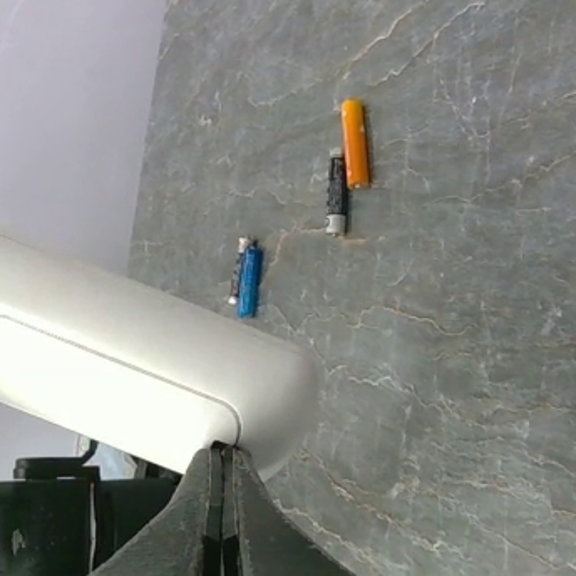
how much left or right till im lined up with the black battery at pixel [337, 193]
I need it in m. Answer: Right 0.058 metres.
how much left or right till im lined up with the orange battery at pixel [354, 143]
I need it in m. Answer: Right 0.064 metres.
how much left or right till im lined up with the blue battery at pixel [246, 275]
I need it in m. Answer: Right 0.016 metres.
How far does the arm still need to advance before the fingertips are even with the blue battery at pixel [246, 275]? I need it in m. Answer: 0.227 metres.
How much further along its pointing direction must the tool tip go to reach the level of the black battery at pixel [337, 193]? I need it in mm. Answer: 196 millimetres.
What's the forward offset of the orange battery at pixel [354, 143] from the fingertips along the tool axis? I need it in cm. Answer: 20.4 centimetres.
